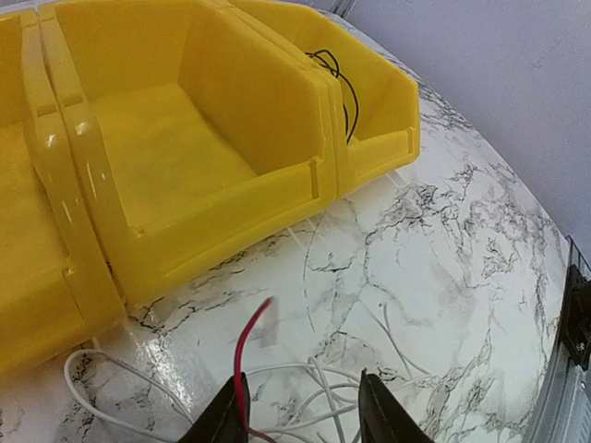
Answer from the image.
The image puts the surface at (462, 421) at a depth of 0.15 m.
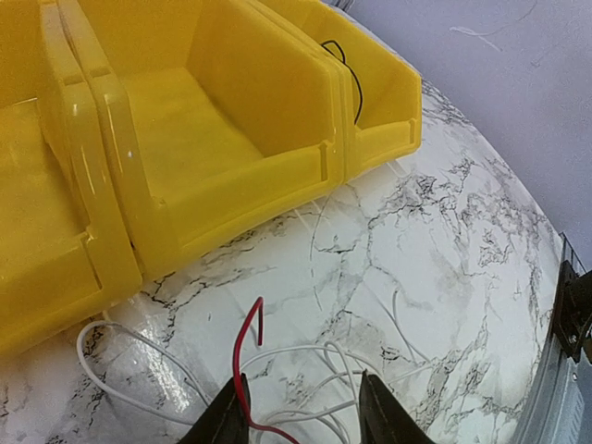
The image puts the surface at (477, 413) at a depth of 0.16 m.
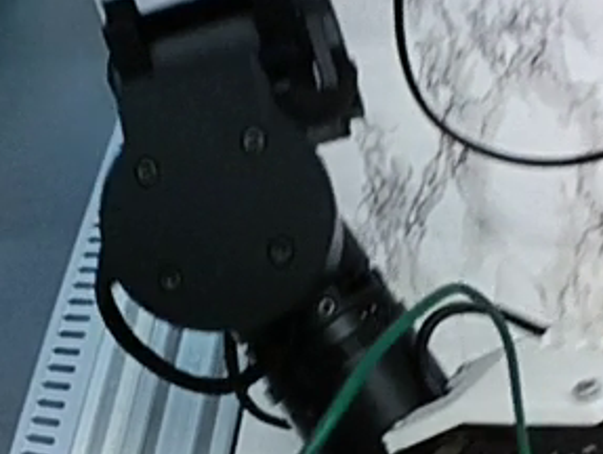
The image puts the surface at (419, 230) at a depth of 0.40 m.
